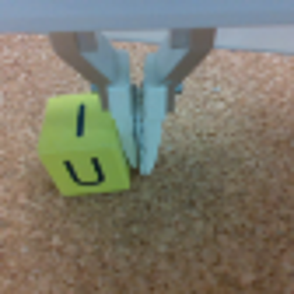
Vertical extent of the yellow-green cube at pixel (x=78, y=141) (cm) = 3
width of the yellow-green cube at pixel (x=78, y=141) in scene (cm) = 3
